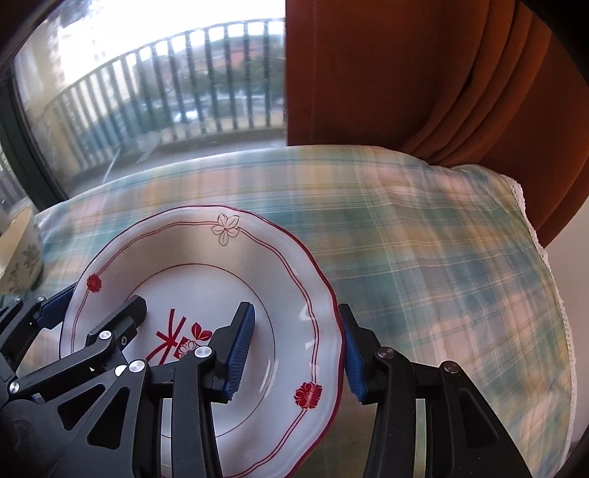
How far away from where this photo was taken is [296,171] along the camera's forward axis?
0.217 metres

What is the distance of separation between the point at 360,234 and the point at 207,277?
0.125 meters

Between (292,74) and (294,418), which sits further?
(292,74)

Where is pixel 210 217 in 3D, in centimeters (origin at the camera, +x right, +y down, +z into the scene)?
(-5.0, -2.1, 13.1)

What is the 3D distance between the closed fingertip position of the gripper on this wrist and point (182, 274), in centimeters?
7.7

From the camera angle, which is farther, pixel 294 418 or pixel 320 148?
pixel 320 148

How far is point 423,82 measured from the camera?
0.509 ft

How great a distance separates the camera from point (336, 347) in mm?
88

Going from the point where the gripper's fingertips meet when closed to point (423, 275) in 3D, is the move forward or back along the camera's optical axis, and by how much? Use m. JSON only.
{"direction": "forward", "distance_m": 0.035}

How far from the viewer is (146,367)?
0.061 meters

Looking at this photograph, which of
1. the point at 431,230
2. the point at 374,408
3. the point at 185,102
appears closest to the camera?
the point at 374,408

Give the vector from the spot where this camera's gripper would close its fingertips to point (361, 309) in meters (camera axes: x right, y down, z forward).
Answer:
(0.047, 0.004, 0.020)

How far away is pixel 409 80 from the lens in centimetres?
16.1

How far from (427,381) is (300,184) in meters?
0.191

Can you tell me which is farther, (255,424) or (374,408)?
(374,408)

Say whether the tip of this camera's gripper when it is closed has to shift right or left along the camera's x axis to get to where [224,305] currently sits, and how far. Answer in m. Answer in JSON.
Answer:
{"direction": "left", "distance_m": 0.041}

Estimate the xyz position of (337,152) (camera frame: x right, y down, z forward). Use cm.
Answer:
(4.8, -10.8, 22.8)

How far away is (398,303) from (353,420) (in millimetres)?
88

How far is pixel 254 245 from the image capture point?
12.4 centimetres

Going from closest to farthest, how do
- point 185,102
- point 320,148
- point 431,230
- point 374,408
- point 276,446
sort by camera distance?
point 276,446 < point 374,408 < point 431,230 < point 320,148 < point 185,102

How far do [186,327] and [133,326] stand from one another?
0.034m

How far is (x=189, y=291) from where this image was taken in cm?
13.1

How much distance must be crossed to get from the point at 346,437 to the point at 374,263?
129 mm

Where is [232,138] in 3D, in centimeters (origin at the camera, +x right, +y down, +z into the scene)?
(-11.3, -21.5, 38.1)

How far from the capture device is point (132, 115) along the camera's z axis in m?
0.293

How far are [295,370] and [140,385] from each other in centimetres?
6.7

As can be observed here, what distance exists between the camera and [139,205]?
19.9 cm
